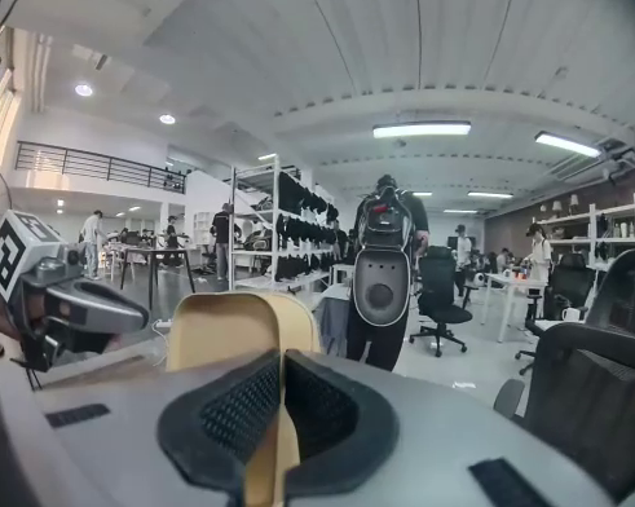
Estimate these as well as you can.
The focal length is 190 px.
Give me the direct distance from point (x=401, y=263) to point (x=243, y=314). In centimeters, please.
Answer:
120cm.
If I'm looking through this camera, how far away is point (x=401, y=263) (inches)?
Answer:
47in.
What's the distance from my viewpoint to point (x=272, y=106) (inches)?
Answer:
84in.
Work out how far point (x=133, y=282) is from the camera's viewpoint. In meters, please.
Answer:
2.59m.
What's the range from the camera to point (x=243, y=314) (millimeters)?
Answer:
130mm.
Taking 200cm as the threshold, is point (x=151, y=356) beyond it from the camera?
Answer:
No.
